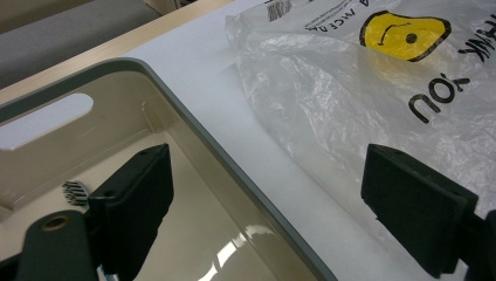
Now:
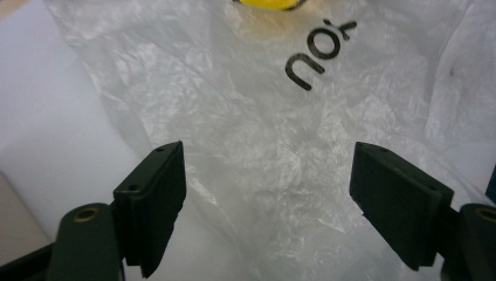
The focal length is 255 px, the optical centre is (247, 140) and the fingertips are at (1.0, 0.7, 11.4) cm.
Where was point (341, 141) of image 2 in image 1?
[455, 164]
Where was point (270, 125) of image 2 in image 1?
[397, 142]
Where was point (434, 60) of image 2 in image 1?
out of view
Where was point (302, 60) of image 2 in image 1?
[423, 100]
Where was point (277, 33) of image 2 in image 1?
[405, 76]
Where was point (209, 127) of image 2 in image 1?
[344, 136]
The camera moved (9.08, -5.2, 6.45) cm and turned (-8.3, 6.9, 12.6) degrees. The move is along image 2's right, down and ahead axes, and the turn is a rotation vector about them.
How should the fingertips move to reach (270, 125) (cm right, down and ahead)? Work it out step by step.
In image 1: (397, 142)
Lens distortion: small
With the camera's turn undone = (397, 142) rotated by (8.3, -6.9, -12.6) degrees = (354, 78)
Disparity in x = 354 − 270 = 84 px
Pixels from centre = 354 − 247 = 107 px
Depth = (focal length × move right − pixels from centre × move ahead) ÷ disparity = (255 × 9.08 − 107 × 6.45) ÷ 84 = (2315.4 − 690.15) ÷ 84 = 1625.25 ÷ 84 = 19.3 cm
Right of the camera = (x − centre x) × depth ÷ focal length = (270 − 247) × 19.3 ÷ 255 = 1.7 cm
Down from the camera = (y − centre y) × depth ÷ focal length = (125 − 140) × 19.3 ÷ 255 = -1.1 cm
From the fingertips = (right, down, depth) − fingertips = (1.7, -1.1, 19.3) − (1.0, 0.7, 11.4) = (0.7, -1.8, 7.9) cm
Between the fingers? no
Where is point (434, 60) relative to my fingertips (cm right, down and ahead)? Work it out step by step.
In image 1: out of view, so can't triangulate
Depth by eye ≈ 20.8 cm
Right of the camera ≈ 15.4 cm
Down from the camera ≈ -6.7 cm
From the fingertips = (right, down, depth) − fingertips = (15.4, -6.7, 20.8) − (1.0, 0.7, 11.4) = (14.4, -7.4, 9.4) cm
Between the fingers? no
